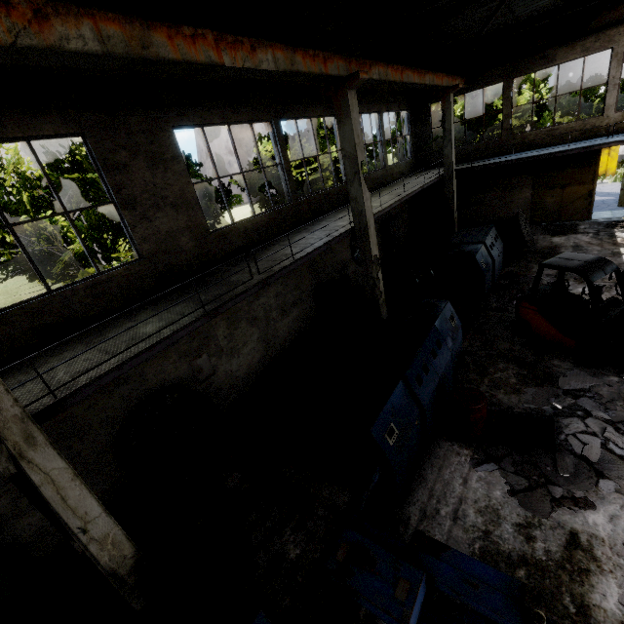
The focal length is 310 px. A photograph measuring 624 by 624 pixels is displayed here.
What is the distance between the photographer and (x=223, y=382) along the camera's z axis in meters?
9.38

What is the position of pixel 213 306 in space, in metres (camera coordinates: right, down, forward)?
(-1.91, -0.10, 6.02)

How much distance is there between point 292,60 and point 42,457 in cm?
783

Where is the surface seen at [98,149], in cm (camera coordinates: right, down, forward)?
(-436, -332, 638)

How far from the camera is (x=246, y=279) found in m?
7.17

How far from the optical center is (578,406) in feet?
22.5

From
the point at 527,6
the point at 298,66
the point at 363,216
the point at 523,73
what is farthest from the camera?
the point at 523,73

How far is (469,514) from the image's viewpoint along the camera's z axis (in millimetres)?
5500

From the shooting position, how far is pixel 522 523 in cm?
520

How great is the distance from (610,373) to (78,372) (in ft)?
36.4

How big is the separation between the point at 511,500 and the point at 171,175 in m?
9.86

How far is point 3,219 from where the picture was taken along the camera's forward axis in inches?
213

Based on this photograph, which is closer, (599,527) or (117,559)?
(117,559)

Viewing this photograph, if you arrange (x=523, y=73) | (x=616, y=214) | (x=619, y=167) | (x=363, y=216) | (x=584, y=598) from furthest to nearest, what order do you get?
(x=619, y=167), (x=616, y=214), (x=523, y=73), (x=363, y=216), (x=584, y=598)

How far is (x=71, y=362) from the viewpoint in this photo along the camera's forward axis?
5164mm

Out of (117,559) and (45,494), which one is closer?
(45,494)

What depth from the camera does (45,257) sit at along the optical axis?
1332 cm

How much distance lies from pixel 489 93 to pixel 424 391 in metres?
25.5

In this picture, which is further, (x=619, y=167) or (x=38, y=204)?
(x=619, y=167)

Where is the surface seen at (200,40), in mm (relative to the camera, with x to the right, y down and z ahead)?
(-1705, -4148, 4766)

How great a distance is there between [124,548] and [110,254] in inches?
547

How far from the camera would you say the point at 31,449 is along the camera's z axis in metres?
3.58

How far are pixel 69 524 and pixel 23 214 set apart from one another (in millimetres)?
14703
